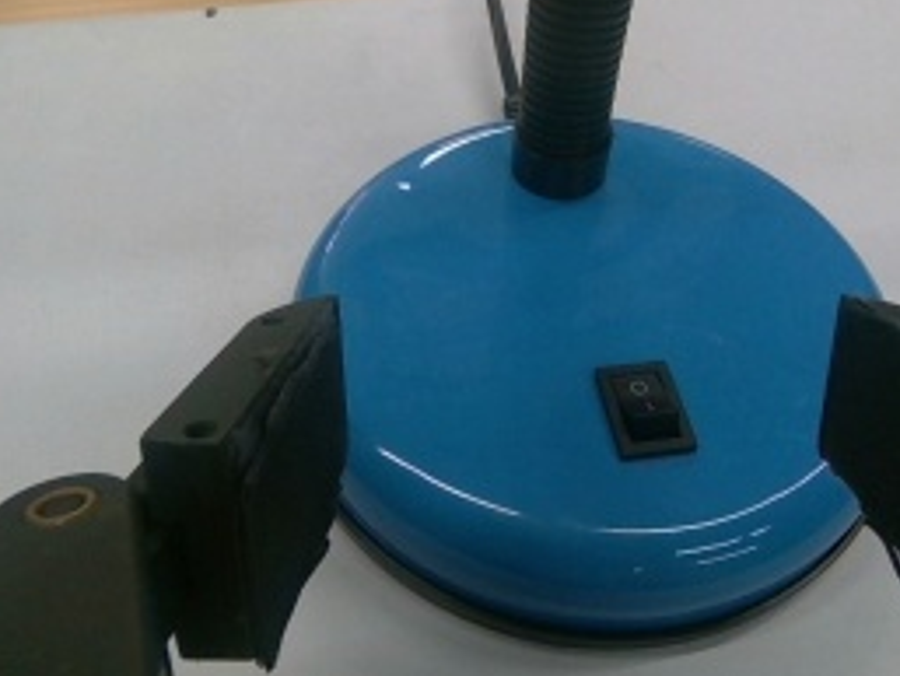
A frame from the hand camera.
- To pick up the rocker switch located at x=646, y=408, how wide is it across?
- I'd say 1.4 cm.
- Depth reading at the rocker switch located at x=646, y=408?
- About 14.6 cm from the camera.
